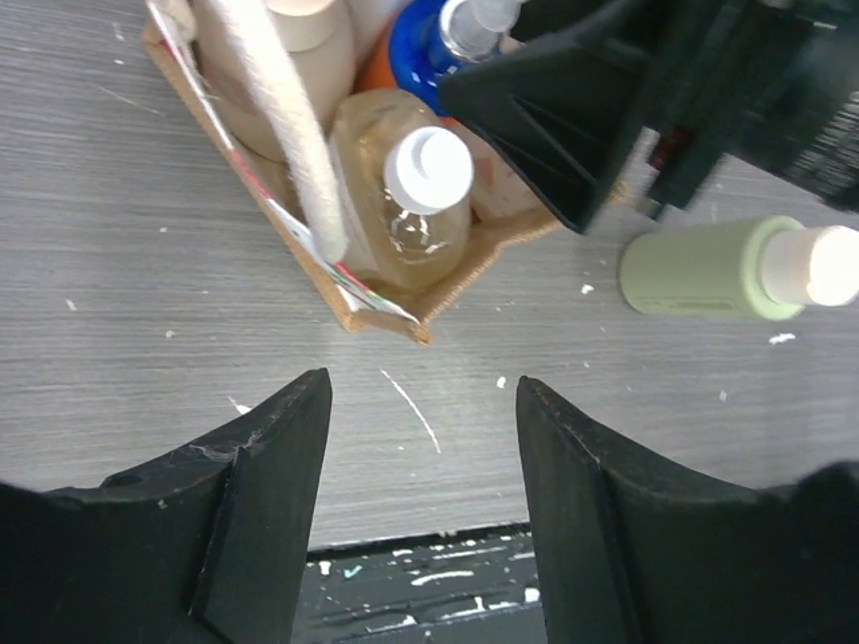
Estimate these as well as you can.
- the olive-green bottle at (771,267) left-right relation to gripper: right
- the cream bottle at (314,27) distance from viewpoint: 8.1in
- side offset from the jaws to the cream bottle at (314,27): left 1.7in
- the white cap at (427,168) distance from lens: 7.5in
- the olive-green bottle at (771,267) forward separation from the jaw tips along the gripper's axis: 6.0in
